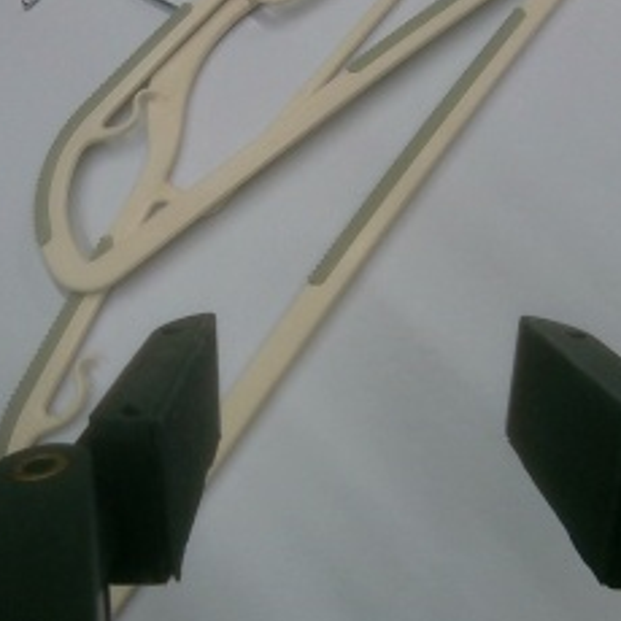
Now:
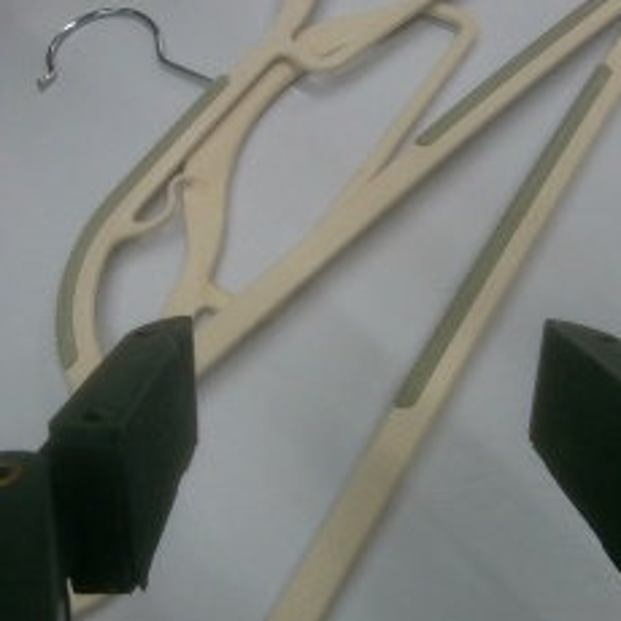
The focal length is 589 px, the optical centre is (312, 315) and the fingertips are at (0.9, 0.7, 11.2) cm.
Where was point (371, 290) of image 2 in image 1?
[299, 191]
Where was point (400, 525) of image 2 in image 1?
[305, 376]
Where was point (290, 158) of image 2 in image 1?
[241, 78]
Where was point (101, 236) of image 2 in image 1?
[74, 138]
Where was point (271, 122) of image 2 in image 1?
[227, 47]
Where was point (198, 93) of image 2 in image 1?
[164, 17]
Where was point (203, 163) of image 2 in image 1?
[166, 80]
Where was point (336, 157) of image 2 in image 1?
[280, 80]
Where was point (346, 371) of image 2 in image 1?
[273, 256]
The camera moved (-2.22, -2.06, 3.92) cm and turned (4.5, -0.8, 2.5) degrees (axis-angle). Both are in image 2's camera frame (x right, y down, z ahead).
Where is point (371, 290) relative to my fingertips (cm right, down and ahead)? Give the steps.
Match in image 1: (299, 191)
Lens distortion: small
Without the rotation = (299, 191) rotated by (-4.5, 0.8, -2.5) degrees = (303, 239)
Parallax in x = 303 - 371 = -68 px
Pixels from centre = 303 - 312 = -9 px
Depth = (focal length * move right - pixels from centre * move ahead) / parallax = (589 * (-2.22) - (-9) * 3.92) / (-68) = (-1307.58 - (-35.28)) / (-68) = -1272.3 / (-68) = 18.7 cm
Right of the camera = (x - centre x) * depth / focal length = (371 - 312) * 18.7 / 589 = 1.9 cm
Down from the camera = (y - centre y) * depth / focal length = (290 - 315) * 18.7 / 589 = -0.8 cm
Offset = (right, down, depth) - fingertips = (1.9, -0.8, 18.7) - (0.9, 0.7, 11.2) = (1.0, -1.5, 7.5) cm
If I closed now, would that point be between the fingertips? no
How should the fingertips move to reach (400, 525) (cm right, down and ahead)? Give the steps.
Match in image 1: (305, 376)
Lens distortion: small
Without the rotation = (305, 376) rotated by (-4.5, 0.8, -2.5) degrees = (317, 423)
Parallax in y = 423 - 525 = -102 px
Pixels from centre = 423 - 315 = 108 px
Depth = (focal length * move down - pixels from centre * move ahead) / parallax = (589 * (-2.06) - 108 * 3.92) / (-102) = (-1213.34 - 423.36) / (-102) = -1636.7 / (-102) = 16.0 cm
Right of the camera = (x - centre x) * depth / focal length = (400 - 312) * 16.0 / 589 = 2.4 cm
Down from the camera = (y - centre y) * depth / focal length = (525 - 315) * 16.0 / 589 = 5.7 cm
Offset = (right, down, depth) - fingertips = (2.4, 5.7, 16.0) - (0.9, 0.7, 11.2) = (1.5, 5.0, 4.8) cm
If I closed now, would that point be between the fingertips? no
